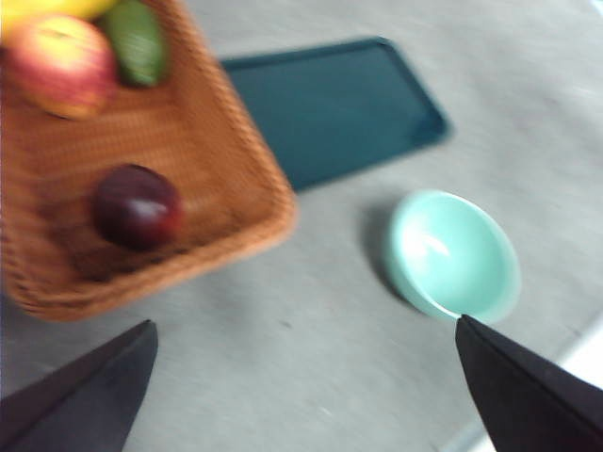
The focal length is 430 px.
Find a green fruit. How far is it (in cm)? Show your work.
Location: (130, 24)
Edge pixels: (115, 52), (161, 33)
Span in pixels = √((161 - 115)² + (52 - 33)²) = 50 px
Real span ≈ 4.3 cm
Depth = focal length × real span / span in pixels = 430 × 4.3 / 50 = 37.0 cm
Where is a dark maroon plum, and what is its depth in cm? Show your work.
Location: (137, 204)
Edge pixels: (119, 244), (155, 172)
Span in pixels = √((155 - 119)² + (244 - 172)²) = 80 px
Real span ≈ 5.6 cm
Depth = focal length × real span / span in pixels = 430 × 5.6 / 80 = 30.1 cm
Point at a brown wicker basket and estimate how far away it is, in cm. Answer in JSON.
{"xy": [187, 127], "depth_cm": 39.4}
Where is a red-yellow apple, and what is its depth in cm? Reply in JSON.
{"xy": [61, 60], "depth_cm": 31.0}
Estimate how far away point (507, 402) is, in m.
0.10
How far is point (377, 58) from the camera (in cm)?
54.2
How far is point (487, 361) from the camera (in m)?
0.10
